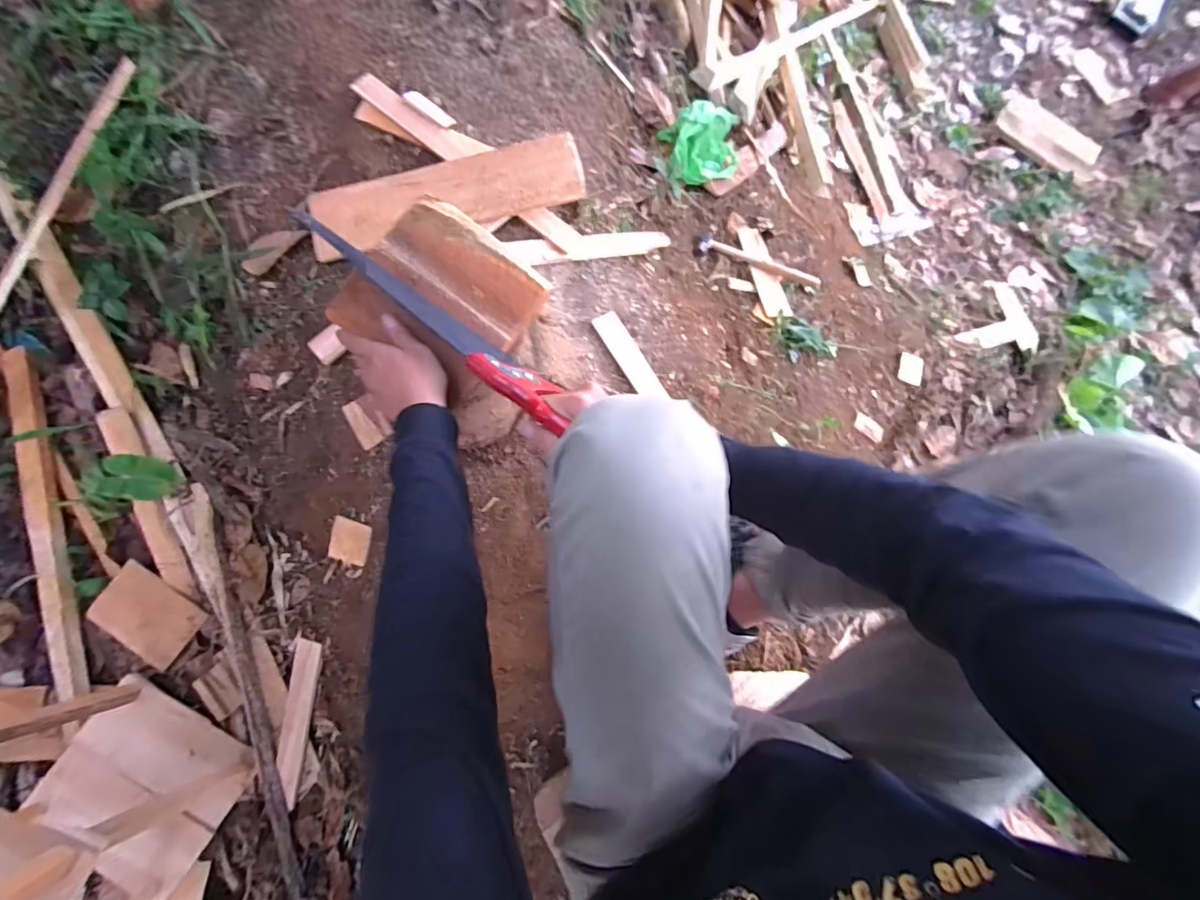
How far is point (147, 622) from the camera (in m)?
0.80
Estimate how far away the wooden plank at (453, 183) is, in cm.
74.0
